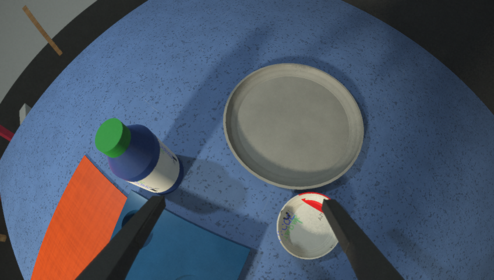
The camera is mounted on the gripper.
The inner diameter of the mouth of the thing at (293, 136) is 0.173 meters.
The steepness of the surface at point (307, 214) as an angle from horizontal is 0°.
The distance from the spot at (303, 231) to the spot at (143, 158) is 0.176 meters.
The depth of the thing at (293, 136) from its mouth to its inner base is 0.011 meters.
